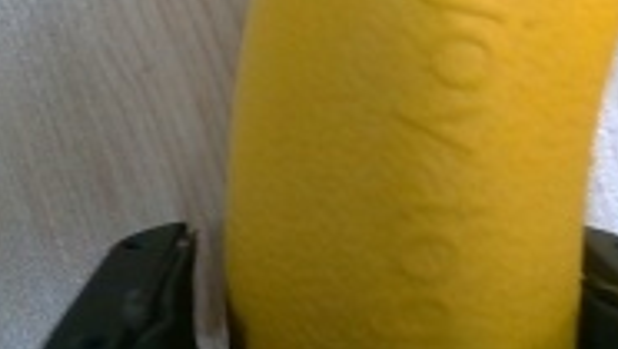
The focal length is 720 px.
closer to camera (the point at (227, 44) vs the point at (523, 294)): The point at (523, 294).
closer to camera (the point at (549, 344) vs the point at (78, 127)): The point at (549, 344).
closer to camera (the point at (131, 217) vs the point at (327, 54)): The point at (327, 54).
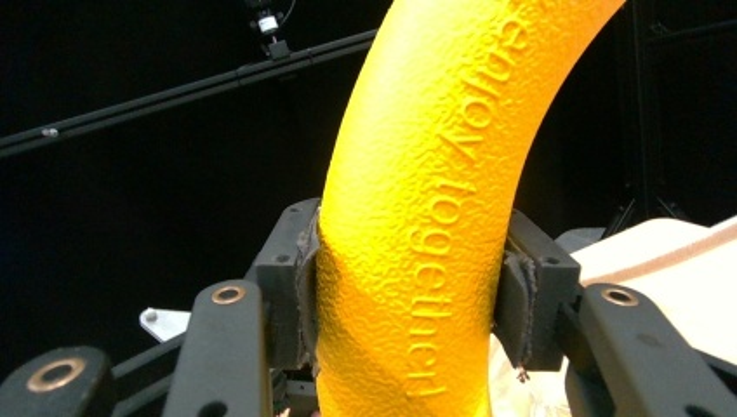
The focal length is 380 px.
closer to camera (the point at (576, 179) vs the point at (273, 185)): The point at (273, 185).
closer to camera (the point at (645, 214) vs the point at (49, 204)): The point at (49, 204).
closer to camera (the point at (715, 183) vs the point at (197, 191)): The point at (197, 191).
